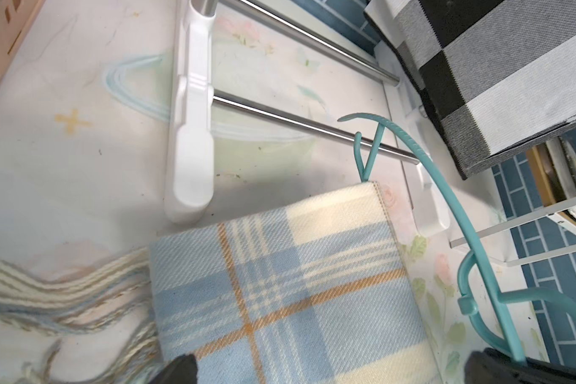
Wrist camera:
[request] fingertips to the scarf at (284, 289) under 7 cm?
(A) Yes
(B) No
[reply] (B) No
